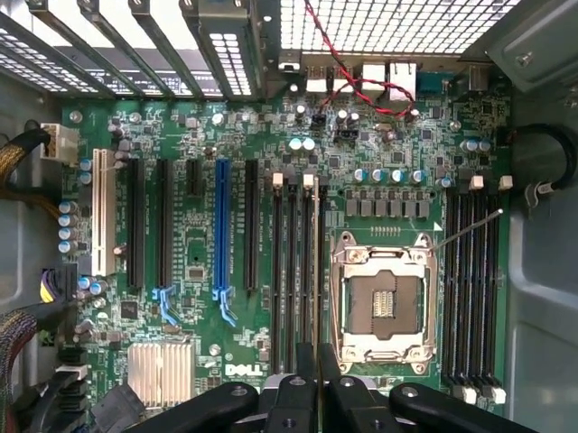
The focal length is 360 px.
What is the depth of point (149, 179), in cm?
25.4
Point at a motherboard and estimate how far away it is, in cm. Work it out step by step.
Location: (233, 234)
Edge pixels: (60, 245), (507, 249)
Size in the image = sqrt((507 - 60)^2 + (249 - 245)^2) = 447 px
Physical size: about 32.0 cm
Depth = focal length * physical size / size in the image = 360 * 32.0 / 447 = 25.8 cm
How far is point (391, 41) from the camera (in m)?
0.204
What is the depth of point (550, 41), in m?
0.170
